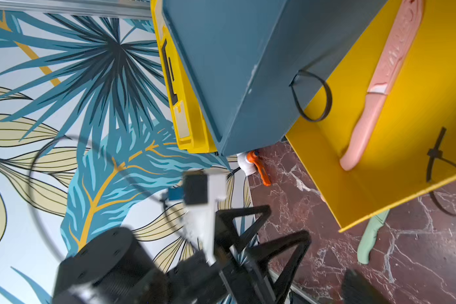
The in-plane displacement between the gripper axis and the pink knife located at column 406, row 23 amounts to 13 centimetres right and 10 centimetres up.
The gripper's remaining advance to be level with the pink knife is 14 centimetres.
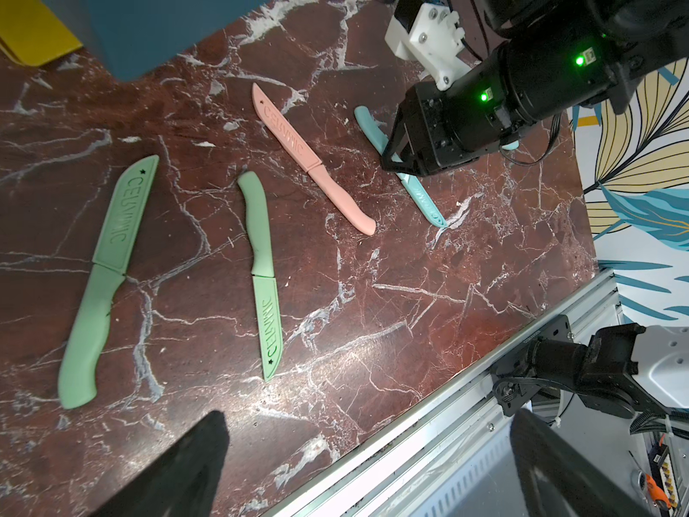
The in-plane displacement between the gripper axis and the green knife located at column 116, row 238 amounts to 18 centimetres left and 1 centimetre up.
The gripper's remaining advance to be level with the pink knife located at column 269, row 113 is 23 centimetres.
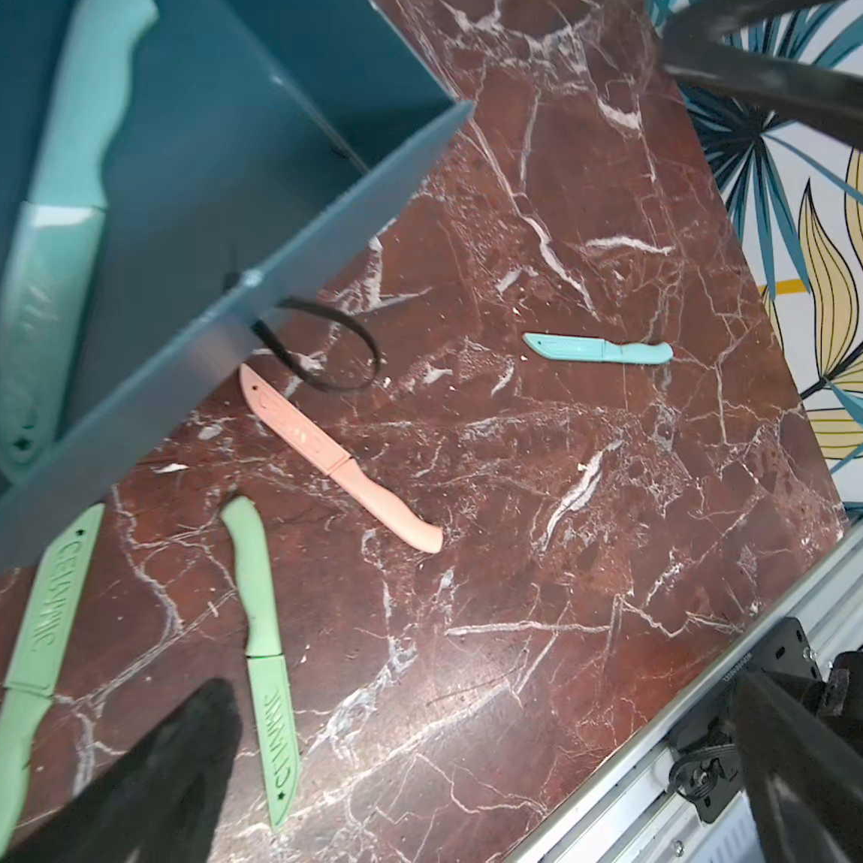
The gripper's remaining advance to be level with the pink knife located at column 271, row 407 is 23 centimetres.
